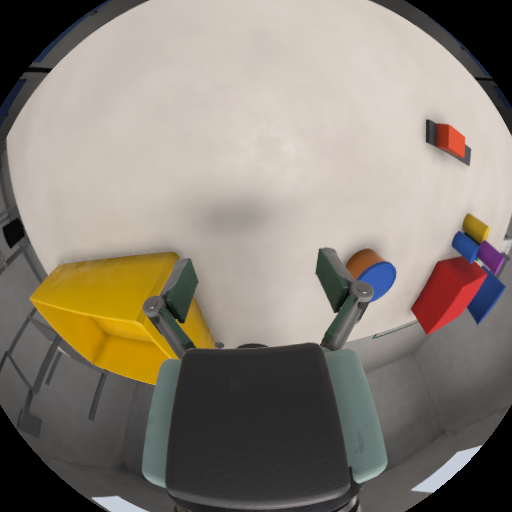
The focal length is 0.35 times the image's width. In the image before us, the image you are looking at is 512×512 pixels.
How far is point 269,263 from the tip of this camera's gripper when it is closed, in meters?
0.188

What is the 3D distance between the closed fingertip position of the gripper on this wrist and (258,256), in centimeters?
17.8

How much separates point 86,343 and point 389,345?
14.551ft

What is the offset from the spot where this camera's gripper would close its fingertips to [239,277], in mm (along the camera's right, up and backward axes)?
(-31, -34, -203)

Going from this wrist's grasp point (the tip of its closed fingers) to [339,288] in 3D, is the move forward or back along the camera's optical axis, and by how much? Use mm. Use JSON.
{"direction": "back", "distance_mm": 41}

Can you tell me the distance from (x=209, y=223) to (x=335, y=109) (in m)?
0.265

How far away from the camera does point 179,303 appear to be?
0.103m

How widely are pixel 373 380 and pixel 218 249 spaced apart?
5853mm

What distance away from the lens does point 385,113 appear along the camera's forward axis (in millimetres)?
166

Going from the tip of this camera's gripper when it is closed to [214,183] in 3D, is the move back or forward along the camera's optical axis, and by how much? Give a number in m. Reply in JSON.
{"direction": "forward", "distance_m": 0.104}

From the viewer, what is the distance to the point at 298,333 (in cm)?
46.4

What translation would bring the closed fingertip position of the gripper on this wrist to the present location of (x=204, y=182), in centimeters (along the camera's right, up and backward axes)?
(-7.5, 11.5, -10.2)

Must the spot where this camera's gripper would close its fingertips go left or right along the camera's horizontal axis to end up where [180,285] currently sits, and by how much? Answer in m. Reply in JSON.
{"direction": "left", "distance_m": 0.048}

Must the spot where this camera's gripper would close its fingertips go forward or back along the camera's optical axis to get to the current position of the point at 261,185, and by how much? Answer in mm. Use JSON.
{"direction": "forward", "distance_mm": 108}

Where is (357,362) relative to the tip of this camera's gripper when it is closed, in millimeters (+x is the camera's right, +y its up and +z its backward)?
(34, -28, 92)

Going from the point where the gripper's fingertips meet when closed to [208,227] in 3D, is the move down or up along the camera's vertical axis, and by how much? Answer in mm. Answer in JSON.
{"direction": "up", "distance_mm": 53}

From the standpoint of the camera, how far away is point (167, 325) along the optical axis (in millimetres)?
79

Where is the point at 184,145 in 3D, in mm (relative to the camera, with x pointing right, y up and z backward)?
(-101, 156, -205)

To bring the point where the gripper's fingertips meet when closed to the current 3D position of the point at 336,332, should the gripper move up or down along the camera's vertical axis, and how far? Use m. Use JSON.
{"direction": "down", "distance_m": 0.027}

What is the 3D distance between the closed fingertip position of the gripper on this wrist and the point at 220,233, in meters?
0.167
